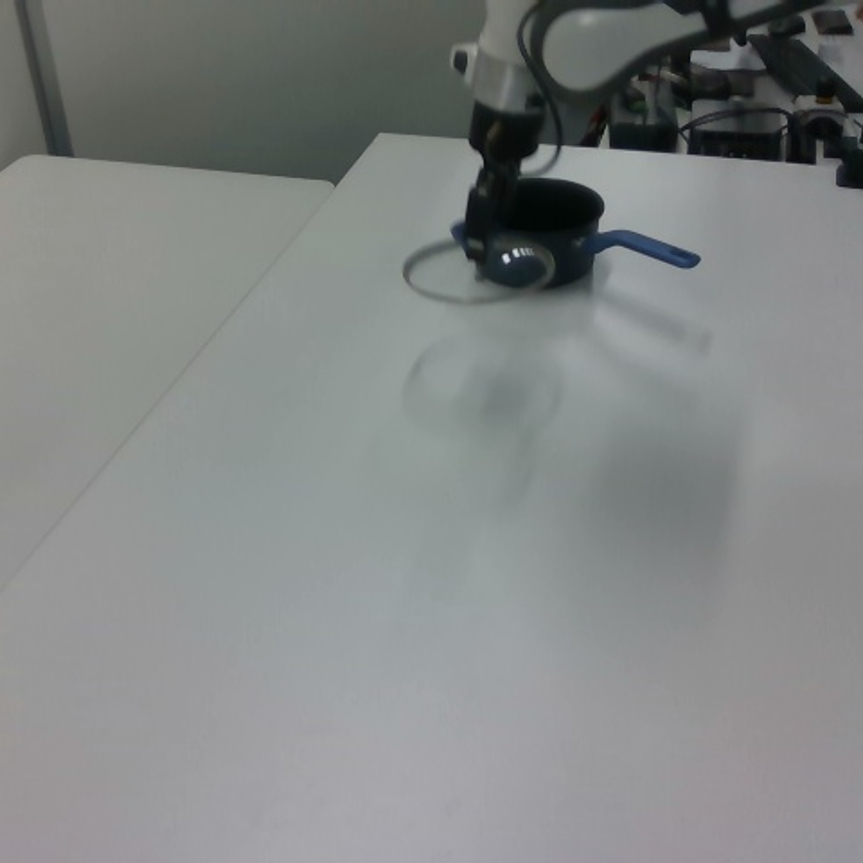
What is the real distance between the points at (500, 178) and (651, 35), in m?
0.258
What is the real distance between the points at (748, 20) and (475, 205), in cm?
33.2
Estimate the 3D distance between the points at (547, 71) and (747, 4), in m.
0.168
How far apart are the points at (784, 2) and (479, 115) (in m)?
0.326
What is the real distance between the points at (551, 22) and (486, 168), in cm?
21.3
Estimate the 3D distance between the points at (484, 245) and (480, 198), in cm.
7.8
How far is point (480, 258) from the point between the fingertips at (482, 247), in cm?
3.4
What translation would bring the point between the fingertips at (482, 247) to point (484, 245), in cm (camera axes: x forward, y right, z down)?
-3.9, -0.4, 0.5
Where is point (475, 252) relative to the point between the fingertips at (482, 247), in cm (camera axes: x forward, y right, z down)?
-3.6, -1.3, 1.2
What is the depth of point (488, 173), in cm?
115.0
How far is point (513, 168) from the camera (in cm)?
118.4
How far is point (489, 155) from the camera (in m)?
1.138
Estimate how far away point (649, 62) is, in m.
0.939
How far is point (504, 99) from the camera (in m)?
1.092
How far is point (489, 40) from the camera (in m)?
1.075
